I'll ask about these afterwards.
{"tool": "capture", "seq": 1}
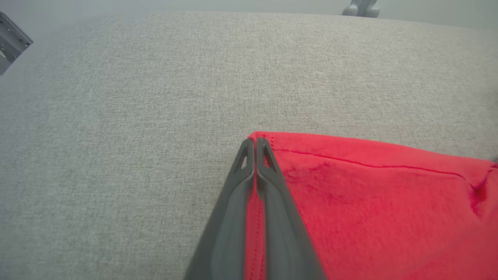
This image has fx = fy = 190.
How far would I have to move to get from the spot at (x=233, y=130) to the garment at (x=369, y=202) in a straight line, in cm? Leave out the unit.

10.9

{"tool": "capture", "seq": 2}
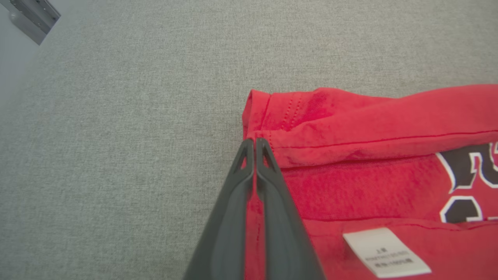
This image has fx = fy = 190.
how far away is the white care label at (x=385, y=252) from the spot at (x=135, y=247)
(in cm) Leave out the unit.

15.1

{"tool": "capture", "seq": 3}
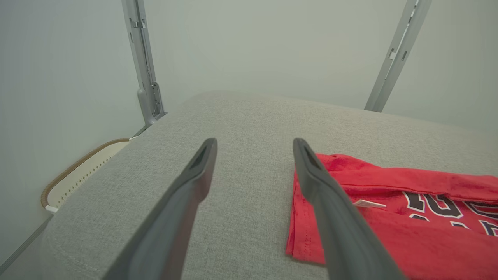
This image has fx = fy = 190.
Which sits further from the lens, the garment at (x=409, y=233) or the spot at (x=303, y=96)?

spot at (x=303, y=96)

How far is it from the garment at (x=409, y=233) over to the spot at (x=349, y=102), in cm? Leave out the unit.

68.7

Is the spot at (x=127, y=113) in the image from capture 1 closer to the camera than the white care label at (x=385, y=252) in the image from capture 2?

No

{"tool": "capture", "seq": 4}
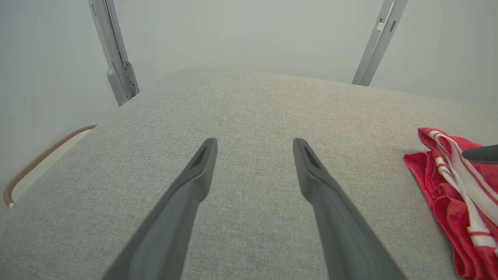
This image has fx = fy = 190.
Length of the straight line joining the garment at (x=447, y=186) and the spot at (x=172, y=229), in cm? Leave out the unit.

27.4

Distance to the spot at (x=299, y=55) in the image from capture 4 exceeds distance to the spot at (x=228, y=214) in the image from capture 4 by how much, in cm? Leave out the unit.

54.3

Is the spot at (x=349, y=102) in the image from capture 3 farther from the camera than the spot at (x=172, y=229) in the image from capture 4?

Yes

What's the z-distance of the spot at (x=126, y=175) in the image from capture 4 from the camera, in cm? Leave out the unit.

21.1

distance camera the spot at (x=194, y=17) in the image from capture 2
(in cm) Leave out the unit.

20.9

